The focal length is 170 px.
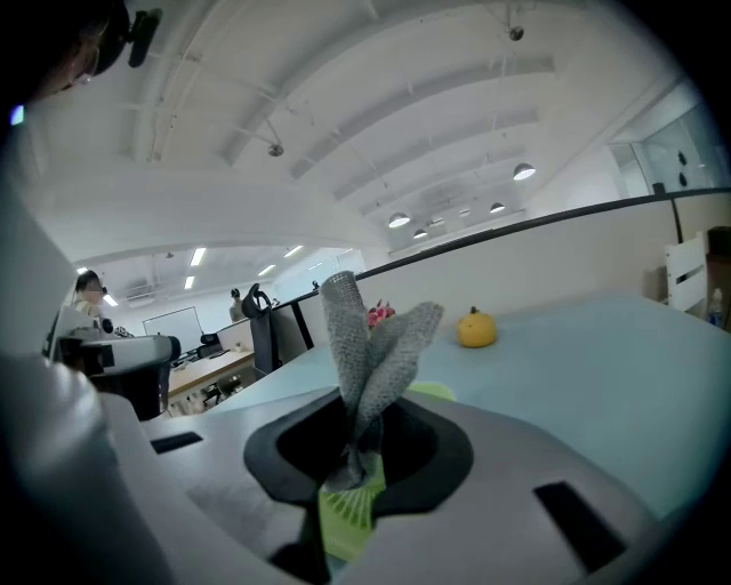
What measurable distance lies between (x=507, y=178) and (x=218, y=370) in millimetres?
6778

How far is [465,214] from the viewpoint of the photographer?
4.69m

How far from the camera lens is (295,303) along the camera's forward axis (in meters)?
0.85

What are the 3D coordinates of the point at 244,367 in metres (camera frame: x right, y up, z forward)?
(-0.847, -0.479, 1.005)

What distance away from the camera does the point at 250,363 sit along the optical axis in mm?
1042

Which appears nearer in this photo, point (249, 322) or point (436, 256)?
point (436, 256)

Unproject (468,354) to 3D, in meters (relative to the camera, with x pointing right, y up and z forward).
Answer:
(0.221, -0.122, 0.332)

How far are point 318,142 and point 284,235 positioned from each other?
5.830ft

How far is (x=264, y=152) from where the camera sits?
1996 millimetres

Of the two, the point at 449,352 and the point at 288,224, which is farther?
the point at 288,224

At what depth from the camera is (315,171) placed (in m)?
3.04

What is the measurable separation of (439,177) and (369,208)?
2134 mm

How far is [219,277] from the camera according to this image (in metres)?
4.09

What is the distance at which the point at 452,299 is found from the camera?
1.670 ft

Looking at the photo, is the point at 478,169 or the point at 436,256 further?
the point at 478,169

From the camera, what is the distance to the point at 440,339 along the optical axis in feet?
1.47

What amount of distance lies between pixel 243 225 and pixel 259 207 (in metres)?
0.47

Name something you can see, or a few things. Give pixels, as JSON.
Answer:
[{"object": "grey cloth", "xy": [371, 343]}]
